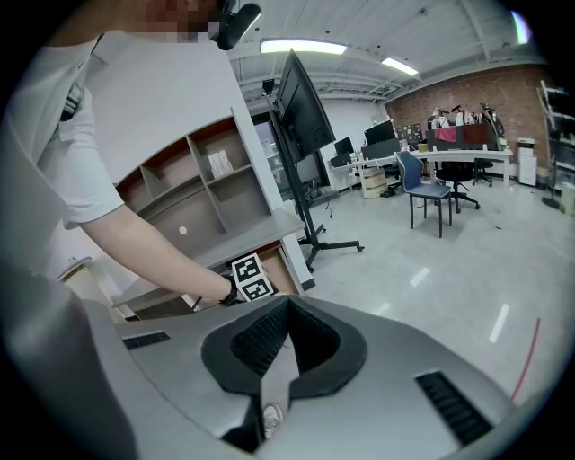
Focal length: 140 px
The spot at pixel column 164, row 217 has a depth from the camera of 27 inches.
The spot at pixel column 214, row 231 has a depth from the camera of 31 inches.
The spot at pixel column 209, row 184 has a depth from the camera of 24 inches.
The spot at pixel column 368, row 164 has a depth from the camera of 85 inches.
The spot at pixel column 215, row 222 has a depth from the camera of 30 inches.
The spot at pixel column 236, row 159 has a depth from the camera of 28 inches.
